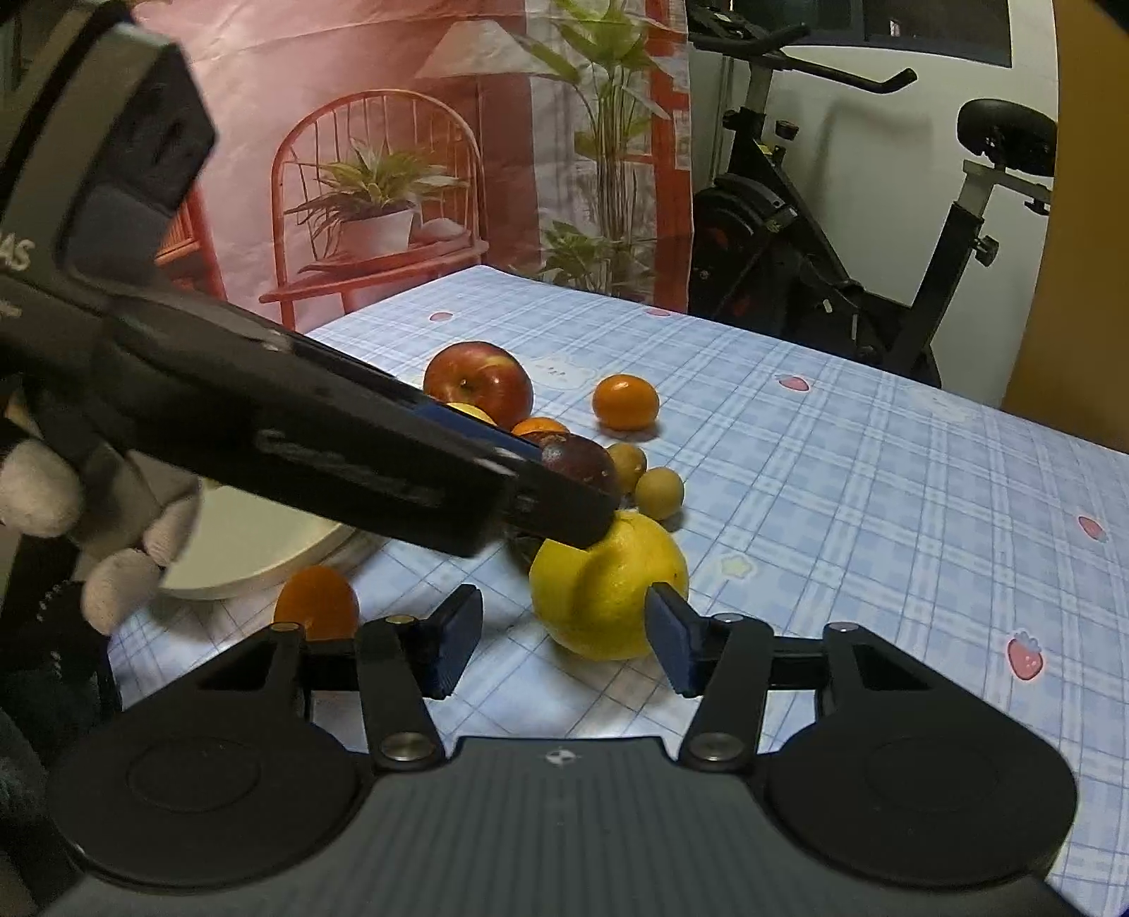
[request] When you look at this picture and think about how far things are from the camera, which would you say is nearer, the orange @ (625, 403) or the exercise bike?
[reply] orange
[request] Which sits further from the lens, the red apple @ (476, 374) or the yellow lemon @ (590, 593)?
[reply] red apple
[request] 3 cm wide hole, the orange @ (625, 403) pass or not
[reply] Nope
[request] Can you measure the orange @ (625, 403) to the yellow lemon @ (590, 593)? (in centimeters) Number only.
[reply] 17.4
